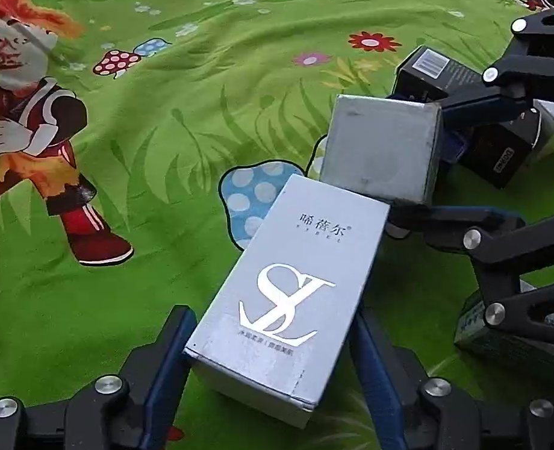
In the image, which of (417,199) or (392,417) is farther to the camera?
(417,199)

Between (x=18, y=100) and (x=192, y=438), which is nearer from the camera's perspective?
(x=192, y=438)

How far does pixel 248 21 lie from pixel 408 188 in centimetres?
21.8

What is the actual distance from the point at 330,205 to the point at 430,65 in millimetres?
112

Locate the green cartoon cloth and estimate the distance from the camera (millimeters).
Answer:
(170, 174), 184 millimeters

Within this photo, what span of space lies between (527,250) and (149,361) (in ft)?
0.36

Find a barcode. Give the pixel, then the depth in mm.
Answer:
(429, 68), 178 mm

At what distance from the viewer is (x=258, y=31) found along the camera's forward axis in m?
0.26

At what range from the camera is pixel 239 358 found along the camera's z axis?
3.87 inches

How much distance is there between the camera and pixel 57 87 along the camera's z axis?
21.6 centimetres

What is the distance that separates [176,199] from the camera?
0.17 m

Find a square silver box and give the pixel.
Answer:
(377,150)

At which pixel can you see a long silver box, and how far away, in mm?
(296, 294), 112 mm

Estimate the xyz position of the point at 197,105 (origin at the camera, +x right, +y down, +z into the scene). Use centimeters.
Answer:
(-4.9, -7.4, 21.8)

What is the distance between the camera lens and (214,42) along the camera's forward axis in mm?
256

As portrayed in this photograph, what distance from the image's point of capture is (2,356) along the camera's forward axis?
0.10m

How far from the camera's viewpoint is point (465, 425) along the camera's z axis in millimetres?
63

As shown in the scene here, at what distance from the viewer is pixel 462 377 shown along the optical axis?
0.13 meters

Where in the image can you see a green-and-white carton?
(507, 343)

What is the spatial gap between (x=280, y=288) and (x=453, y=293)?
0.09 meters

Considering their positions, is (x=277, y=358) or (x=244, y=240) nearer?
(x=277, y=358)

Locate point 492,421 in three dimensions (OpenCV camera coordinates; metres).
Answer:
(0.050, 0.046, 0.067)
